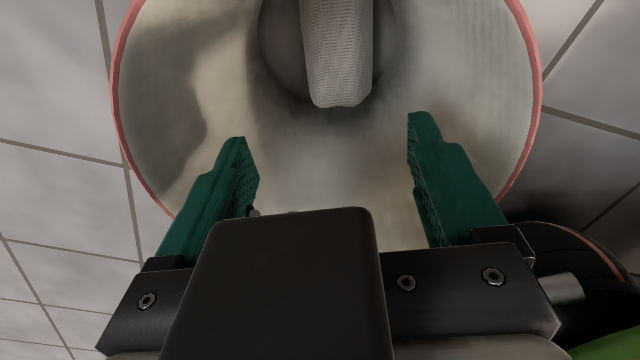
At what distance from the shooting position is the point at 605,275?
0.300 metres

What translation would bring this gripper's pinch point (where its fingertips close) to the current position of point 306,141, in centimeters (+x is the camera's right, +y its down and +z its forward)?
(-1.6, -1.8, 11.3)

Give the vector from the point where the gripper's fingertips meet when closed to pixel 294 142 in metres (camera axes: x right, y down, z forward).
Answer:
(-0.026, -0.016, 0.107)

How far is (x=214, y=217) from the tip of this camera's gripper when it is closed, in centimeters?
7.0

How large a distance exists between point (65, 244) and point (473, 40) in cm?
59.6

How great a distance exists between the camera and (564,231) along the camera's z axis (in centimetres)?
34.3

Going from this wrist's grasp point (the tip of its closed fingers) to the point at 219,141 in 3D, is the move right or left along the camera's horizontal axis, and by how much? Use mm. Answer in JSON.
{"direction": "left", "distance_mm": 70}

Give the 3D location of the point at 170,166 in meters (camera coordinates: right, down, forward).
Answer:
(-0.077, -0.007, 0.158)

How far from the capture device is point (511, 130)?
0.429 feet

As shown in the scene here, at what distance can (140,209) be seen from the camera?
424 mm

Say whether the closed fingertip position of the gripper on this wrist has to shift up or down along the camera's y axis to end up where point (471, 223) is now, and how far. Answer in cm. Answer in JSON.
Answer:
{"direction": "down", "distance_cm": 2.9}

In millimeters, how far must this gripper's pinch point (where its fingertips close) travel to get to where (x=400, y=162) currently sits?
81

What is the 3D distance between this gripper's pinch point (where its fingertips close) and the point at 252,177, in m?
0.041

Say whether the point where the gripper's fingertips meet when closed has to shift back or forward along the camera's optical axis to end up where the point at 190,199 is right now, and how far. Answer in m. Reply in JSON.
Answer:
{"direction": "back", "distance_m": 0.038}

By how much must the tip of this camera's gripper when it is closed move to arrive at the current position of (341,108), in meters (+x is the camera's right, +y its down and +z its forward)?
(0.018, -0.055, 0.150)

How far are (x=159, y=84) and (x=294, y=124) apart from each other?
0.489 feet

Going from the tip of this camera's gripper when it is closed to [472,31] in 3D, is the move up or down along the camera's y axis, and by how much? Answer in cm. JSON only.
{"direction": "up", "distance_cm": 4.8}

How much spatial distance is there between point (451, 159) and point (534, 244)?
11.76 inches

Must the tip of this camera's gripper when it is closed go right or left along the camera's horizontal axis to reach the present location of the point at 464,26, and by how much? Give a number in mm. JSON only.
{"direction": "right", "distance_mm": 61}

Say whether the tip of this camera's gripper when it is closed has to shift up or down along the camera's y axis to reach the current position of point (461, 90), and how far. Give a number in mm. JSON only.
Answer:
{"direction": "up", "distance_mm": 33}
